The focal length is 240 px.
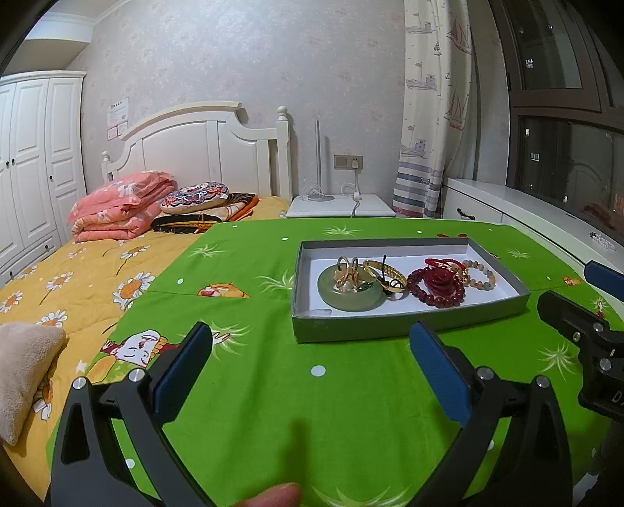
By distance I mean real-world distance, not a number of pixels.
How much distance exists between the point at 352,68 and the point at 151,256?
4.790 ft

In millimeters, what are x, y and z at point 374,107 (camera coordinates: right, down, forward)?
(382, -899, 1213)

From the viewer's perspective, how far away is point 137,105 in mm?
1172

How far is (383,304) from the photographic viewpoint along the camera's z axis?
0.262m

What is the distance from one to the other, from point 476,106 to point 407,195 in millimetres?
591

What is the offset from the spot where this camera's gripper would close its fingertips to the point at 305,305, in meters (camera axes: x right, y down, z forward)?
(-0.007, 0.020, 0.135)

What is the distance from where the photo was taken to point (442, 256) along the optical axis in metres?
0.357

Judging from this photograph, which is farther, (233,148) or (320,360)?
(233,148)

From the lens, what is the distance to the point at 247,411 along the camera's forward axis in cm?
15.3

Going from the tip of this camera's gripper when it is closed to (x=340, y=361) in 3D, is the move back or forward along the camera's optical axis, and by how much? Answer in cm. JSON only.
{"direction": "forward", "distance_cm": 6.9}

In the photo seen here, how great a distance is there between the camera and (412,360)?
0.191 m

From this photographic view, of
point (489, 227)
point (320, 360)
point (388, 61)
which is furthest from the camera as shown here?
point (388, 61)

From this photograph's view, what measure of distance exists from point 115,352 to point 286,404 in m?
0.203

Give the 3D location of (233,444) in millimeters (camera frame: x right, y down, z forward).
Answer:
(-55, 134, 126)

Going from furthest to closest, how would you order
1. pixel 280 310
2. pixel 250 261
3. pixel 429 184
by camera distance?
pixel 429 184, pixel 250 261, pixel 280 310

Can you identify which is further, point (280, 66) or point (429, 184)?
point (280, 66)

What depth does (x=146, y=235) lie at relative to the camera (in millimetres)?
1028

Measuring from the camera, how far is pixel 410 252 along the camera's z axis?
35.9 cm

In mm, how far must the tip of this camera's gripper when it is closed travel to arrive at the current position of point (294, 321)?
82

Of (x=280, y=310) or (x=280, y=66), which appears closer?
(x=280, y=310)

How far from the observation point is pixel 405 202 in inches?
44.56

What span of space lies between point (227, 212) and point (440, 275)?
1.016m

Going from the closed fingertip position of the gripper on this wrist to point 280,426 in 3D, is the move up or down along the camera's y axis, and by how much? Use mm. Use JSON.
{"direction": "down", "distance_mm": 89}

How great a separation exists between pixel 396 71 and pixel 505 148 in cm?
80.1

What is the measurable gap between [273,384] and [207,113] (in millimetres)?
1554

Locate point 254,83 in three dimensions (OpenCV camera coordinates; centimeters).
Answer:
(-34.6, -105.7, 116.7)

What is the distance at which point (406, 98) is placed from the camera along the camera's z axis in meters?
1.001
